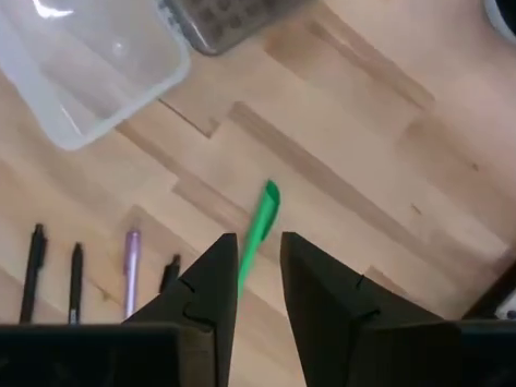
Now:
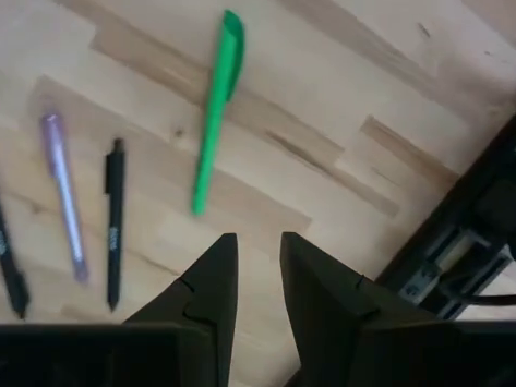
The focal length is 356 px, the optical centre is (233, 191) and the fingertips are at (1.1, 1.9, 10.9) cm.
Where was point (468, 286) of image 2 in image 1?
out of view
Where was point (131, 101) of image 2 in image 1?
[191, 230]
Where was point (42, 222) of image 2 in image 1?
[107, 307]
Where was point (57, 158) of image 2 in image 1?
[131, 262]
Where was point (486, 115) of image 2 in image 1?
[469, 276]
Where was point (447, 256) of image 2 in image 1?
out of view
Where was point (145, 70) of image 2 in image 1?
[206, 210]
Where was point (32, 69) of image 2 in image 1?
[130, 199]
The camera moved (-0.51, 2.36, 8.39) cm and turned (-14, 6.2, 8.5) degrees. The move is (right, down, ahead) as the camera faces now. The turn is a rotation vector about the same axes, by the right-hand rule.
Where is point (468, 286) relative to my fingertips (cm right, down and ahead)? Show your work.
In image 1: out of view, so can't triangulate
Depth by eye ≈ 28.4 cm
Right of the camera ≈ 19.0 cm
Down from the camera ≈ 7.7 cm
Offset = (right, down, depth) - fingertips = (19.0, 7.7, 28.4) - (1.1, 1.9, 10.9) = (17.9, 5.8, 17.5) cm
Would closing now pinch that exact spot? no
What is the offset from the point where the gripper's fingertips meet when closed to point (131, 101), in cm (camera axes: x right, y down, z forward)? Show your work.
In image 1: (191, 230)
Lens distortion: small
With the camera's turn undone = (191, 230) rotated by (14, -6.2, -8.5) degrees = (151, 152)
Parallax in y = 152 - 101 = 51 px
Pixels from centre = 152 - 191 = -39 px
Depth = (focal length · move down - pixels from centre · move ahead) / parallax = (356 · 2.36 - (-39) · 8.39) / 51 = (840.16 - (-327.21)) / 51 = 1167.37 / 51 = 22.9 cm
Right of the camera = (x - centre x) · depth / focal length = (131 - 233) · 22.9 / 356 = -6.6 cm
Down from the camera = (y - centre y) · depth / focal length = (101 - 191) · 22.9 / 356 = -5.8 cm
Offset = (right, down, depth) - fingertips = (-6.6, -5.8, 22.9) - (1.1, 1.9, 10.9) = (-7.7, -7.7, 12.0) cm
Would closing now pinch that exact spot? no
